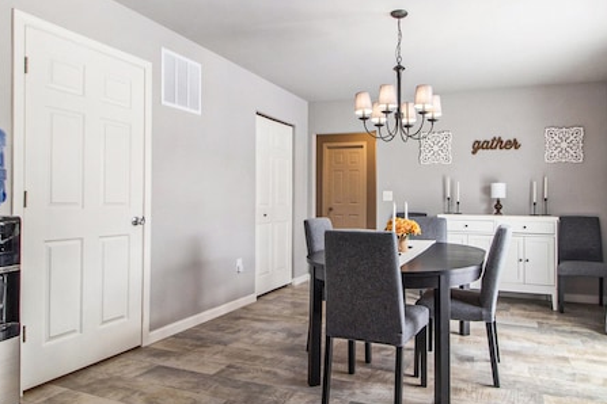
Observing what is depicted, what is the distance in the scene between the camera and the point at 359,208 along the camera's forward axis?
5744 mm

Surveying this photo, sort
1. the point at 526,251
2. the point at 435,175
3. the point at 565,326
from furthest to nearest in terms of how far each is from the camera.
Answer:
the point at 435,175 → the point at 526,251 → the point at 565,326

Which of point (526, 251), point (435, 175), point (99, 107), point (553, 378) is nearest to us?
point (553, 378)

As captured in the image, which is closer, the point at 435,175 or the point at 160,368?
the point at 160,368

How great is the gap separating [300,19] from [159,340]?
2645mm

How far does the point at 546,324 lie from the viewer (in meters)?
3.61

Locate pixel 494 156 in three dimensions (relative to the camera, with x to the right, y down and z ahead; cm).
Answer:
(227, -54, 484)

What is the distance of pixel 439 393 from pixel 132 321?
7.21 ft

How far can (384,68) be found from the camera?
4.22m

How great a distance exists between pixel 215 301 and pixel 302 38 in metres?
2.46

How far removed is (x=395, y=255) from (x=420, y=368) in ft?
3.32

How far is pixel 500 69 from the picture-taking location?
4.12m

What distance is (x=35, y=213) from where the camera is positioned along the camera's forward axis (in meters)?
2.61

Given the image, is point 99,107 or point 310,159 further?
point 310,159

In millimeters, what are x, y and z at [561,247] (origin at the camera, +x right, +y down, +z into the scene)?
(2784, 491, 4349)

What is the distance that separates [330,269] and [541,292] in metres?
3.16

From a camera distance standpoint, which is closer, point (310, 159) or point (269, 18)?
point (269, 18)

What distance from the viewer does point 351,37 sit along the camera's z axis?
3434 millimetres

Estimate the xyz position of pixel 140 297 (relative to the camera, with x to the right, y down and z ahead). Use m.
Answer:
(-1.17, 0.70, 3.29)

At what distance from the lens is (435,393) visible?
2220 mm

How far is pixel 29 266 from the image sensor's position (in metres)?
2.59

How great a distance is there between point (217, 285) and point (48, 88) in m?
2.14

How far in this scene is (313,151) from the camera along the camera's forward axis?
230 inches
